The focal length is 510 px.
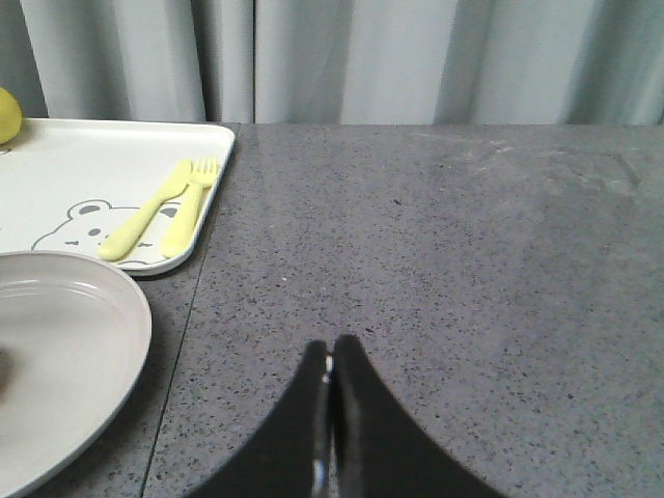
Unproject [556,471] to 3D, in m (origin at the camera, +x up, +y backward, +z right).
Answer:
(-0.122, -0.267, 0.118)

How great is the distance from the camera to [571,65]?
0.631 m

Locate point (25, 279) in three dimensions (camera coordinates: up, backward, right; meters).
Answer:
(-0.030, -0.365, -0.215)

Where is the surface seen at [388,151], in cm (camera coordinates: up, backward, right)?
(9.7, -58.4, 6.8)

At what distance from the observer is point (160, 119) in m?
0.642

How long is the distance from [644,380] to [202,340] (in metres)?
0.280

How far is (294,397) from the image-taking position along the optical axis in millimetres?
87

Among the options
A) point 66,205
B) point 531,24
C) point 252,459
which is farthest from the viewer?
point 531,24

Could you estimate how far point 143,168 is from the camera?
522mm

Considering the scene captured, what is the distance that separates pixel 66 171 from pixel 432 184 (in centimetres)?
36.6

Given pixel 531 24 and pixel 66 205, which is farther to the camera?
pixel 531 24

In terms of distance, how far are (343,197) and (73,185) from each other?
258mm

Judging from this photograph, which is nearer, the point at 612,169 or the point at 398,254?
the point at 398,254

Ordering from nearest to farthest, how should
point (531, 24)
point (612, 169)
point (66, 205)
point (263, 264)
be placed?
point (263, 264)
point (66, 205)
point (612, 169)
point (531, 24)

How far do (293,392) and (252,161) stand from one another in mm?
482

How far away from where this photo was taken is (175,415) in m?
0.289

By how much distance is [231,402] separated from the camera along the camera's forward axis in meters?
0.297

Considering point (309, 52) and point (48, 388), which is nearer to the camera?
point (48, 388)

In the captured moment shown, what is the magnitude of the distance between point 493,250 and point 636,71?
0.404 meters

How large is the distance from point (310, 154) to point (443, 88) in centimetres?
20.2

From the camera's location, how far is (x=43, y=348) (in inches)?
12.86

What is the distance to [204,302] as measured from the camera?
0.366 meters

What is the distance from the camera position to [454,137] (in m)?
0.624
